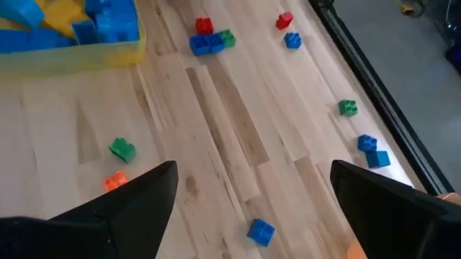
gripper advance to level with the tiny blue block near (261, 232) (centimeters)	19.3
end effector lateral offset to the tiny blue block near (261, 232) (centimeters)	right: 3.0
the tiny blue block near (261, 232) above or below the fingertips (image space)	below
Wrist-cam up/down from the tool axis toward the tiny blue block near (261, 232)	down
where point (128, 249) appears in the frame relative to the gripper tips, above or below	below
